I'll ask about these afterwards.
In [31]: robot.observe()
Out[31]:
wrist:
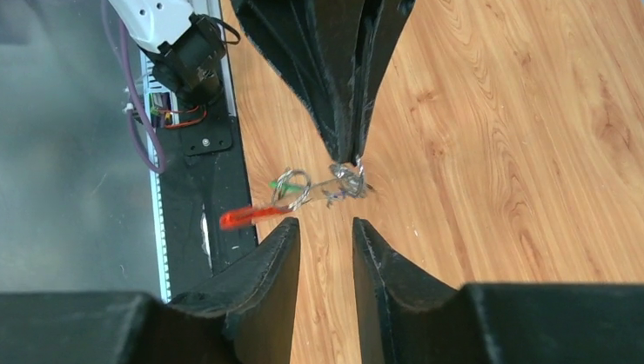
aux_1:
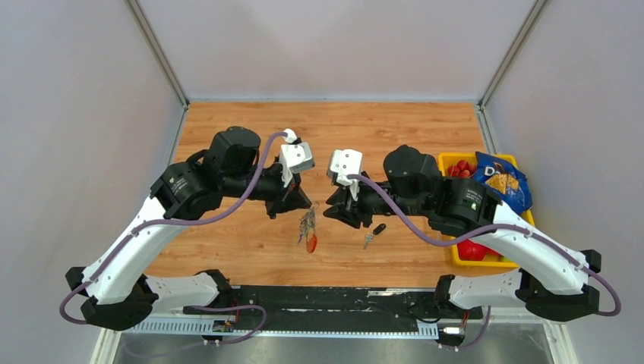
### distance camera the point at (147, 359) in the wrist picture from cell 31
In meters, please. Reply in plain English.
The estimated depth of the point at (147, 359) in the wrist picture from cell 31 from the camera is 0.034 meters.

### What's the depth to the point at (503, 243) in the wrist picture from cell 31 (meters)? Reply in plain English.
The estimated depth of the point at (503, 243) in the wrist picture from cell 31 from the camera is 0.507 meters.

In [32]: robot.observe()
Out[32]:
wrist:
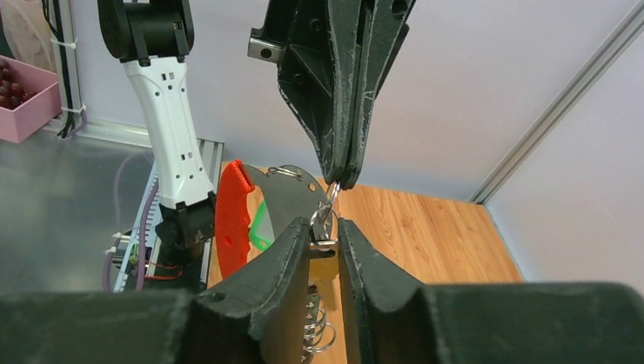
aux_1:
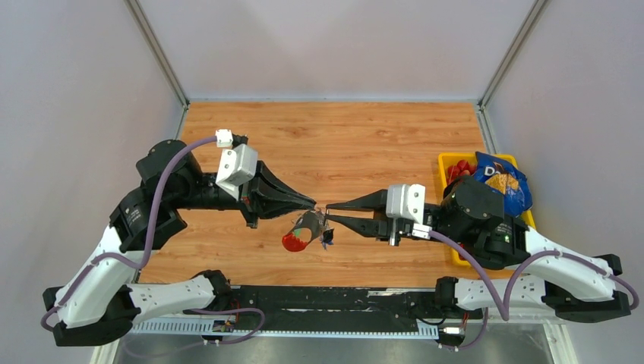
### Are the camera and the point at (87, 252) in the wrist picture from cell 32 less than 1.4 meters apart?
Yes

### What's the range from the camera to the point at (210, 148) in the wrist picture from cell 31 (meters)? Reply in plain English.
From the look of it, the point at (210, 148) in the wrist picture from cell 31 is 0.526 meters from the camera.

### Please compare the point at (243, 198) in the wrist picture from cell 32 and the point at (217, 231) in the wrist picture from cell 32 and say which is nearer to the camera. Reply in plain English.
Weighing the point at (243, 198) in the wrist picture from cell 32 against the point at (217, 231) in the wrist picture from cell 32 for camera distance, the nearer is the point at (243, 198) in the wrist picture from cell 32.

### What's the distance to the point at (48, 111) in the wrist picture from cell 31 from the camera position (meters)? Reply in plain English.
The distance from the camera to the point at (48, 111) in the wrist picture from cell 31 is 0.545 meters.

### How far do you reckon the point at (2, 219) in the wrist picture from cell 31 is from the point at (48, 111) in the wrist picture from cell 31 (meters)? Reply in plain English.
As the crow flies, the point at (2, 219) in the wrist picture from cell 31 to the point at (48, 111) in the wrist picture from cell 31 is 0.162 meters.

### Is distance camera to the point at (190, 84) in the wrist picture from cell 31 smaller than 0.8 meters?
Yes

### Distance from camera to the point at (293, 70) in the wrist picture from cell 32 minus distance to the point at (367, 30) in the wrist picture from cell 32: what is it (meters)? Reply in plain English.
The extra depth of the point at (293, 70) in the wrist picture from cell 32 over the point at (367, 30) in the wrist picture from cell 32 is 0.040 meters.

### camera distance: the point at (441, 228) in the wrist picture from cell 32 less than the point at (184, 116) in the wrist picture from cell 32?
No

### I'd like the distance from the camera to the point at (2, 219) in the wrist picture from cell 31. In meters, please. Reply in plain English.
The range from the camera to the point at (2, 219) in the wrist picture from cell 31 is 0.499 meters.

